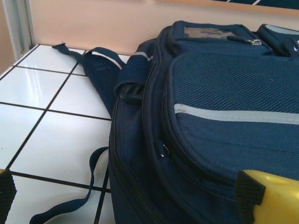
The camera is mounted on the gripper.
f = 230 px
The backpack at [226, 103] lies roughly 0.119 m from the fingertips.
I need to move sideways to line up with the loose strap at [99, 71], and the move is 0.036 m left.
